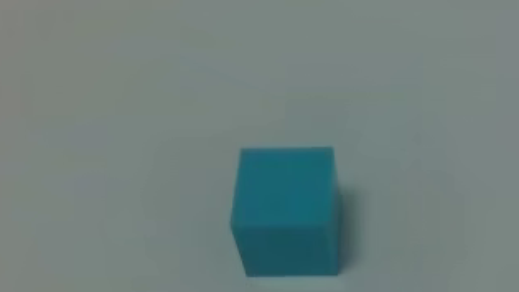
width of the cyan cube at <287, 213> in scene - 4.4 cm.
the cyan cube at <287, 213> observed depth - 40.4 cm.
